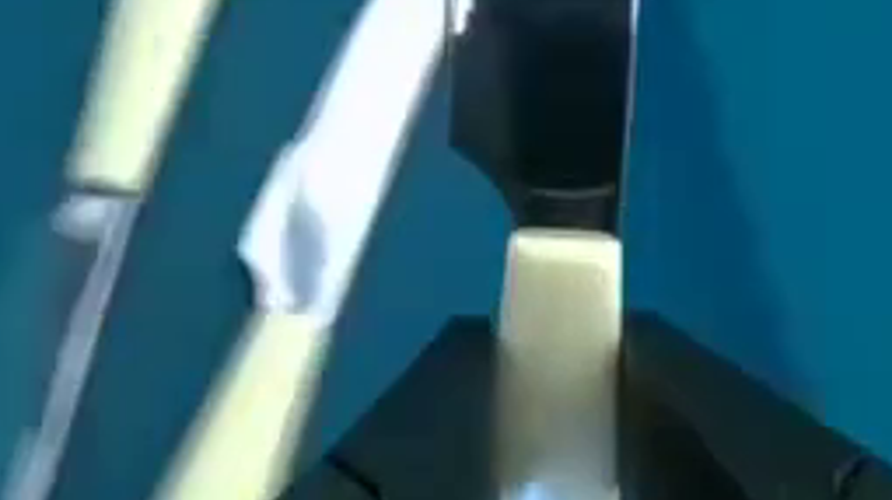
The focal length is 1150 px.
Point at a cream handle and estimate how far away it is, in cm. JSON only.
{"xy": [159, 50], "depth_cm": 16.6}
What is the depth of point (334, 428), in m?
0.155
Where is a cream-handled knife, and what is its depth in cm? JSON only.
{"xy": [320, 197], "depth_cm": 17.0}
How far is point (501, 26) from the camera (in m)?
0.090
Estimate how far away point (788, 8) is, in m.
0.222
